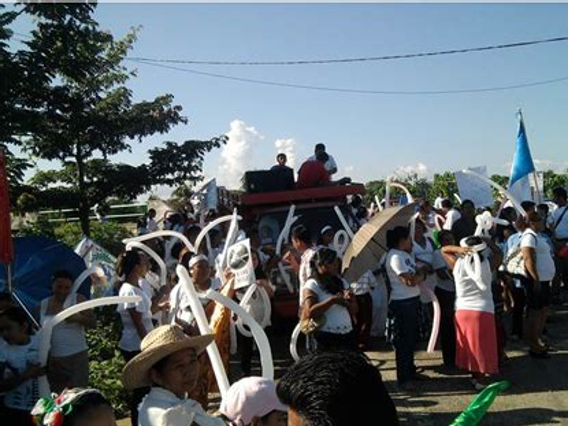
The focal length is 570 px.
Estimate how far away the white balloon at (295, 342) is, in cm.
543.0
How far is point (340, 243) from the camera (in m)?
7.781
